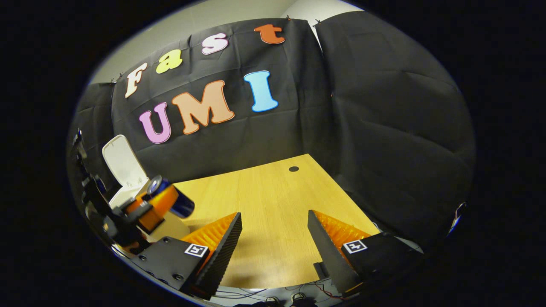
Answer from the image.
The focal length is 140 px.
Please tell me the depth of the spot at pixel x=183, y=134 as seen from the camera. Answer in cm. 76.0
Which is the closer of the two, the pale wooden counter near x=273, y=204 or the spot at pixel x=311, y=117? pale wooden counter near x=273, y=204
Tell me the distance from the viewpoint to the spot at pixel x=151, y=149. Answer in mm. 749
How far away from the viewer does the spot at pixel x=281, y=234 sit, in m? 0.386
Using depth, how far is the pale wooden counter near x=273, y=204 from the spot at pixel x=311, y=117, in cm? 65.3
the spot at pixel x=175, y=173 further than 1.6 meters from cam No.
